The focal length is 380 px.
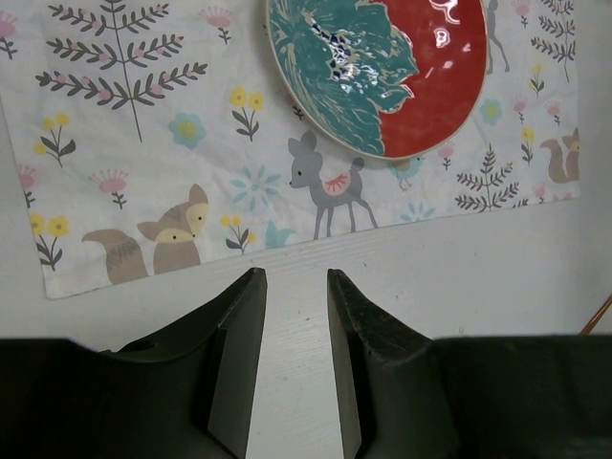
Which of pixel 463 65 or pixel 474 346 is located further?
pixel 463 65

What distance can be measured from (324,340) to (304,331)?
22mm

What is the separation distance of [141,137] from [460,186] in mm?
298

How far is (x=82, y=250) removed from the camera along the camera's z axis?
26.6 cm

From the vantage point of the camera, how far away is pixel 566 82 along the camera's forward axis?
1.390 feet

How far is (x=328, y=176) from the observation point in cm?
32.7

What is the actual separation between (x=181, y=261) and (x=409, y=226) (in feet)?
0.694

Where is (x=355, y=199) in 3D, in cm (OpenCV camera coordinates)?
(4.2, -3.2, 33.8)

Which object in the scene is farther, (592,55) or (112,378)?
(592,55)

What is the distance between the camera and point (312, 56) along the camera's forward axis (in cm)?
30.6

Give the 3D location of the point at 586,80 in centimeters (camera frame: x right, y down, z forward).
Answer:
(32.8, -18.2, 43.7)

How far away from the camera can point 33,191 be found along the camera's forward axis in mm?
253

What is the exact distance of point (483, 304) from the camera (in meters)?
0.404

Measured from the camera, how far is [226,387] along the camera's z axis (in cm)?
8.5

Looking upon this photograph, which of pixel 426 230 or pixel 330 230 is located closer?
pixel 330 230

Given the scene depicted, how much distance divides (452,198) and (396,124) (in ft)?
0.331

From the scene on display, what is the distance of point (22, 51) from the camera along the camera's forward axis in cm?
24.5

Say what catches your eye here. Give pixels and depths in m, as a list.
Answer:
- placemat (125, 172): 0.272 m
